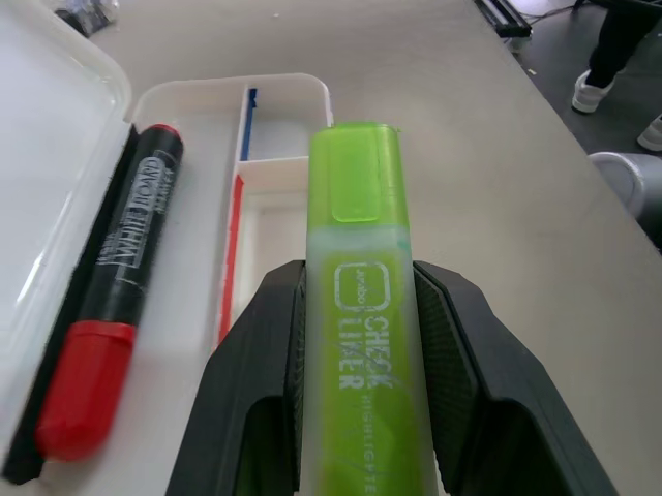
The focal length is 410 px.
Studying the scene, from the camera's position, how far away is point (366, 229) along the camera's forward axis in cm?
9.2

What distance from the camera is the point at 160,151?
16.0cm

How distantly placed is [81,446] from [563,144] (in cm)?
20.8

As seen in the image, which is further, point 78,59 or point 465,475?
point 78,59

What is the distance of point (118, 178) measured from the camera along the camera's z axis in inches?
5.95

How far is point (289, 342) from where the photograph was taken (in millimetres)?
68

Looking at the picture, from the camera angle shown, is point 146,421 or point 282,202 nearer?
point 146,421

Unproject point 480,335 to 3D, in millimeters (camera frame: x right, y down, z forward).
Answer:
(25, 14, 67)

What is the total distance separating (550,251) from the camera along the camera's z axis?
141 mm

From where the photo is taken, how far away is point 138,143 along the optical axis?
16.6 cm

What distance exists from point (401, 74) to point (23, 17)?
6.68 inches

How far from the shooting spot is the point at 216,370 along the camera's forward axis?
62 millimetres

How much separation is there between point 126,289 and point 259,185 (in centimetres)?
6.0

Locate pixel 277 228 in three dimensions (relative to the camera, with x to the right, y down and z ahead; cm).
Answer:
(-1.8, -0.7, 14.5)

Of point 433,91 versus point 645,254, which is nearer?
point 645,254

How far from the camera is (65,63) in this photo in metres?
0.169

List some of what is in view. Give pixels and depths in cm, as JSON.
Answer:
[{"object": "lime-green marker", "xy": [362, 311], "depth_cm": 8.2}]

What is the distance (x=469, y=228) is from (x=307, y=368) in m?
0.095
